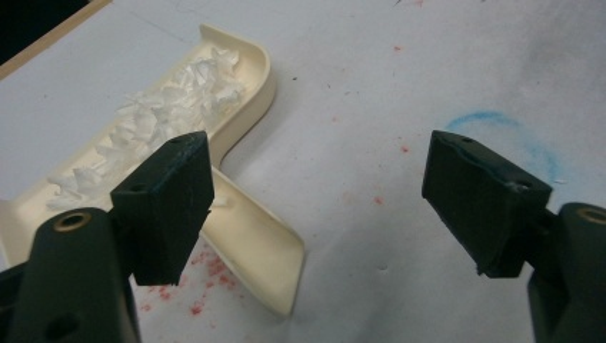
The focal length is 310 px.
Of the spot at pixel (319, 197) and the spot at pixel (570, 240), the camera is closer to the spot at pixel (570, 240).
Compared with the spot at pixel (72, 276), the spot at pixel (292, 325) is farther from the lens by 6.6 centimeters.
Between the spot at pixel (169, 99) and the spot at pixel (399, 197), the one closer to the camera is the spot at pixel (399, 197).
The spot at pixel (139, 223) is at a depth of 7.3 centimeters.
